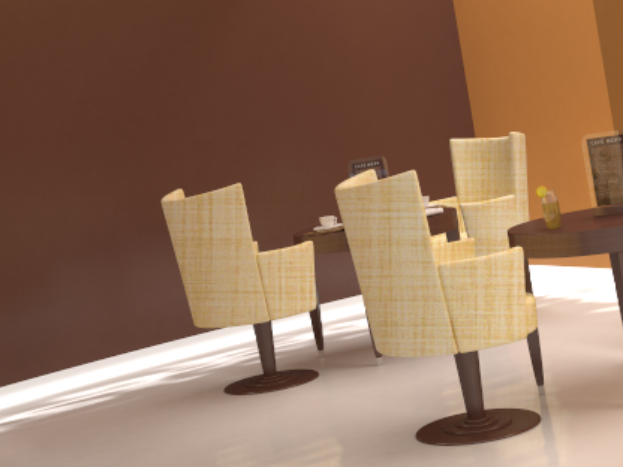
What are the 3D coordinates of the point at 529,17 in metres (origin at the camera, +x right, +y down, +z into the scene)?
(1.36, -1.35, 8.19)

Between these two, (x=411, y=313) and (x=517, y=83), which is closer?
(x=411, y=313)

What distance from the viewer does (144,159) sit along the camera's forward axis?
7.92 meters

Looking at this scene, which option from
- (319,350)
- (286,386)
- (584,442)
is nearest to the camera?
(584,442)

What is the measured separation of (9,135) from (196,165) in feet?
3.92

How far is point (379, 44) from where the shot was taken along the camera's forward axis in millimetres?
8711

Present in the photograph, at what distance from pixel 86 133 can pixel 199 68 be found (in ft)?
2.82

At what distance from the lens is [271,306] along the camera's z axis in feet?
20.8

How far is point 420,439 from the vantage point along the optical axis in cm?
504

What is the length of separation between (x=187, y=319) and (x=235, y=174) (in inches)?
36.8

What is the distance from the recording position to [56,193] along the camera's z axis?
759 centimetres

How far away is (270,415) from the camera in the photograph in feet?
19.5

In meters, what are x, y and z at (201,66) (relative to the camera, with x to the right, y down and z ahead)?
(-0.68, -1.03, 8.13)

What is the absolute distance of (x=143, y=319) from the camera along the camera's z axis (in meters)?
7.90

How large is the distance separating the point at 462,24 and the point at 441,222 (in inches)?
103

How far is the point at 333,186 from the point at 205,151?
92cm

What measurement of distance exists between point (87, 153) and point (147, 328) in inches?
42.9

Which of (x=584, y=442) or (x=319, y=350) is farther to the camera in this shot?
(x=319, y=350)

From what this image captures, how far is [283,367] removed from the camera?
708cm

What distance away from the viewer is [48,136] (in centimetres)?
758

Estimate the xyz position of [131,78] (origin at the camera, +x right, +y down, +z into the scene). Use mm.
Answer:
(-1073, -922, 7882)

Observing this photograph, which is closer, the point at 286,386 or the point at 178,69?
the point at 286,386

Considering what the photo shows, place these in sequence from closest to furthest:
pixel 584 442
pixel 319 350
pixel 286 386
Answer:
1. pixel 584 442
2. pixel 286 386
3. pixel 319 350
